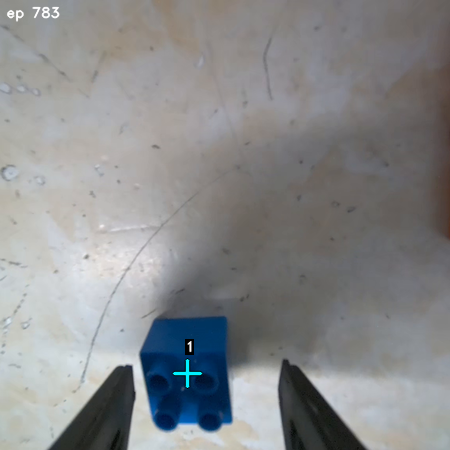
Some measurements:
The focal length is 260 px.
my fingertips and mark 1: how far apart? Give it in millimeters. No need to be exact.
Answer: Distance from the claw tips to mark 1 is estimated at 11 millimeters.
